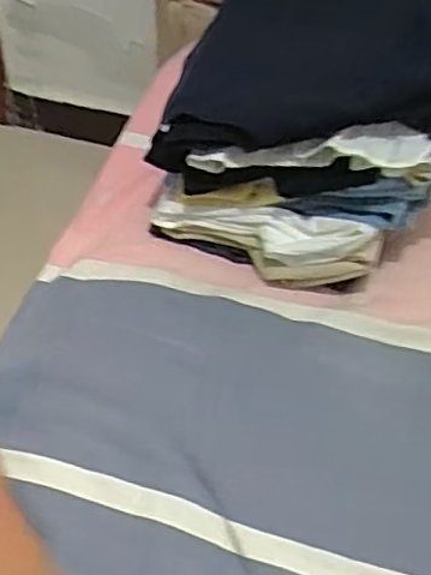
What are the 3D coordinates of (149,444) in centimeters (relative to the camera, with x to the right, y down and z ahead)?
(-6.0, 14.4, 67.2)

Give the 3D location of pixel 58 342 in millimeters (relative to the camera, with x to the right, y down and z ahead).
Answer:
(-158, 55, 735)

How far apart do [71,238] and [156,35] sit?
2.065 feet

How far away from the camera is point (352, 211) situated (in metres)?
0.747

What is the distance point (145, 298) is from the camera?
780 mm

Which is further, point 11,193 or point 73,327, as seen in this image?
point 11,193

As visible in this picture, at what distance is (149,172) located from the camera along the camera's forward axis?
90.6cm

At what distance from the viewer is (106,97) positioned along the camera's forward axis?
1.563 m

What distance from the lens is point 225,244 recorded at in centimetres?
80.9

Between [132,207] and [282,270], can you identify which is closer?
[282,270]

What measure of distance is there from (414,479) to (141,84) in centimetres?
104.6

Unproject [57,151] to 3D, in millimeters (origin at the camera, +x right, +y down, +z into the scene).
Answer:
(-352, -301, 1630)

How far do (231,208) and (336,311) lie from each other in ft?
0.500

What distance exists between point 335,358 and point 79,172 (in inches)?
40.85

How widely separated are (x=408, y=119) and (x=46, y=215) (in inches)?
46.84

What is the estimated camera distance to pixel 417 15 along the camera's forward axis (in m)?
0.826

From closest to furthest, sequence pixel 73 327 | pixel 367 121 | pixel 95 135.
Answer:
pixel 367 121 → pixel 73 327 → pixel 95 135

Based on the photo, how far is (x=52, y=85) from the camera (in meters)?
1.605

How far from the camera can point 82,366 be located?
71.2 cm

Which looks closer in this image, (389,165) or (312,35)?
(389,165)

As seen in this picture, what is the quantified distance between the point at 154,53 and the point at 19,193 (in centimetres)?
50.9

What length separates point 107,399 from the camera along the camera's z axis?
0.690 meters

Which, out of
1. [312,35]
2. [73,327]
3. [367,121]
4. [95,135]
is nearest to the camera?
[367,121]
